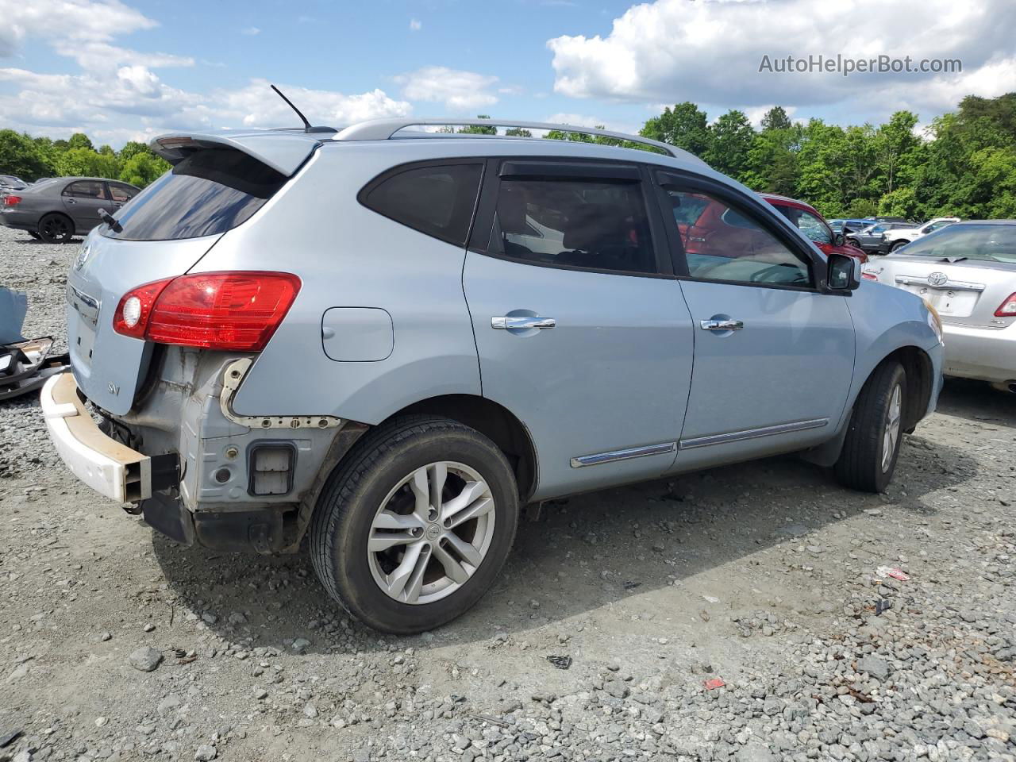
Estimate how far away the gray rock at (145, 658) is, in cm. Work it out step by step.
Opposite edges: (127, 658), (163, 658)
Real span ≈ 12.4 cm
Apparent span = 163 - 127 = 36 px
Focal length ≈ 820 px
Distance from the camera = focal length * real span / apparent span = 820 * 12.4 / 36 = 282.4 cm
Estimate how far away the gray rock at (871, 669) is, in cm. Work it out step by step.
Opposite edges: (856, 661), (890, 673)
Real span ≈ 13.2 cm
Apparent span = sqrt((890 - 856)^2 + (673 - 661)^2) = 36 px
Distance from the camera = focal length * real span / apparent span = 820 * 13.2 / 36 = 300.7 cm
